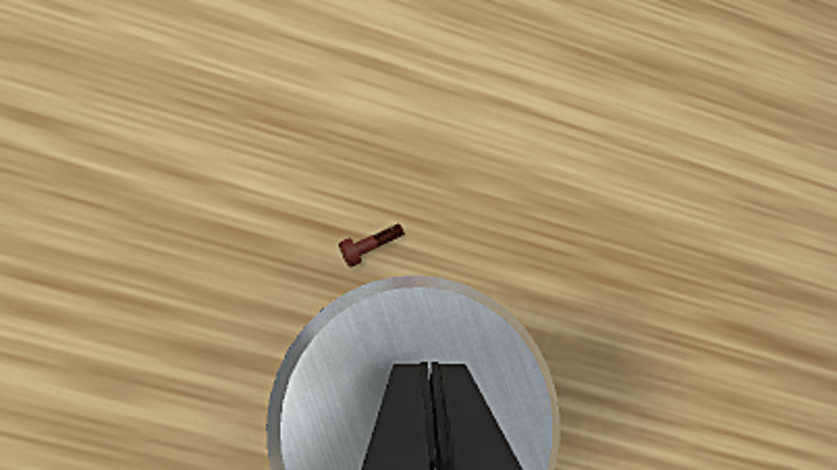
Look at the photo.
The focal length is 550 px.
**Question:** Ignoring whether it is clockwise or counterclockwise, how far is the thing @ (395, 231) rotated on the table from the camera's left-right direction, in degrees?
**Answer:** 27

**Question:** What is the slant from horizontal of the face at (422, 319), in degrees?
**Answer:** 0

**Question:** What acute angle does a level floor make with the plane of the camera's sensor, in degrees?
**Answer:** 16

